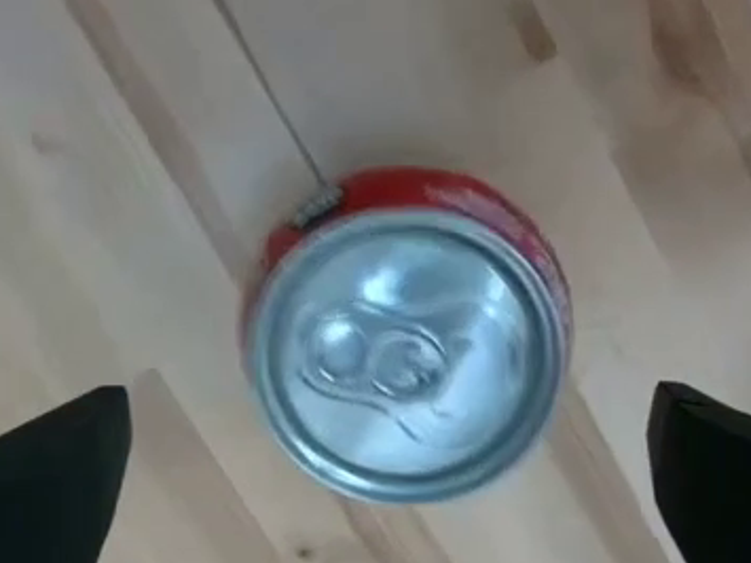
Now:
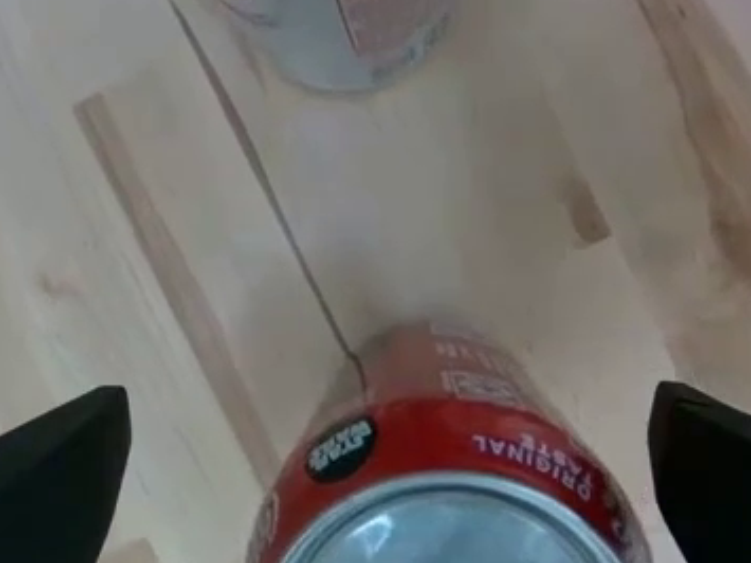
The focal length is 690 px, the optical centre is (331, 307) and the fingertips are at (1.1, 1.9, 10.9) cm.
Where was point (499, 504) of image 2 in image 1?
[446, 241]
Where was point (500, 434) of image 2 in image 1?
[448, 187]
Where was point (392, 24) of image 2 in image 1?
out of view
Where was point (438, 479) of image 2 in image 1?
[399, 217]
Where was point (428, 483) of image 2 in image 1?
[389, 223]
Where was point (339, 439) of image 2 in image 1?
[315, 203]
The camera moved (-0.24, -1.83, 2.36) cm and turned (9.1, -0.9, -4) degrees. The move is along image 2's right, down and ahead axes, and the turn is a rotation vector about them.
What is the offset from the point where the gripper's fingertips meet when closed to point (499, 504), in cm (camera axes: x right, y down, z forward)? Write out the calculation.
Same point in image 1: (446, 241)
Lens distortion: small
Corrected for the turn = (446, 241) rotated by (-9.1, 0.9, 4) degrees = (457, 359)
Disparity in y = 359 - 504 = -145 px
Pixels from centre = 359 - 307 = 52 px
Depth = (focal length * move down - pixels from centre * move ahead) / disparity = (690 * (-1.83) - 52 * 2.36) / (-145) = (-1262.7 - 122.72) / (-145) = -1385.42 / (-145) = 9.6 cm
Right of the camera = (x - centre x) * depth / focal length = (499 - 331) * 9.6 / 690 = 2.3 cm
Down from the camera = (y - centre y) * depth / focal length = (504 - 307) * 9.6 / 690 = 2.7 cm
Offset = (right, down, depth) - fingertips = (2.3, 2.7, 9.6) - (1.1, 1.9, 10.9) = (1.2, 0.8, -1.3) cm
Between the fingers? yes
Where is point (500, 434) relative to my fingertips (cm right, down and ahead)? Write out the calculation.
Same point in image 1: (448, 187)
Lens distortion: small
Corrected for the turn = (448, 187) rotated by (-9.1, 0.9, 4) degrees = (462, 306)
Disparity in y = 306 - 434 = -128 px
Pixels from centre = 306 - 307 = -1 px
Depth = (focal length * move down - pixels from centre * move ahead) / disparity = (690 * (-1.83) - (-1) * 2.36) / (-128) = (-1262.7 - (-2.36)) / (-128) = -1260.34 / (-128) = 9.8 cm
Right of the camera = (x - centre x) * depth / focal length = (500 - 331) * 9.8 / 690 = 2.4 cm
Down from the camera = (y - centre y) * depth / focal length = (434 - 307) * 9.8 / 690 = 1.8 cm
Offset = (right, down, depth) - fingertips = (2.4, 1.8, 9.8) - (1.1, 1.9, 10.9) = (1.3, -0.1, -1.1) cm
Between the fingers? yes
